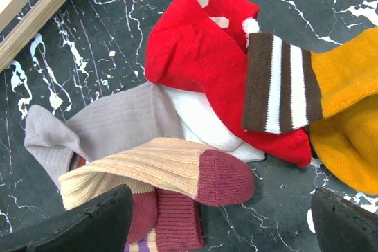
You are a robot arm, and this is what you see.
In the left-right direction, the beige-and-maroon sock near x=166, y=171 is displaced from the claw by 3.7 centimeters left.
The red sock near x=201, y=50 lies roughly 11.6 centimeters from the fingertips.
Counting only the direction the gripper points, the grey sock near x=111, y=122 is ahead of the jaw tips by 12.1 centimeters.
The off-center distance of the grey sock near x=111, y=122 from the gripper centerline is 10.5 centimeters left.
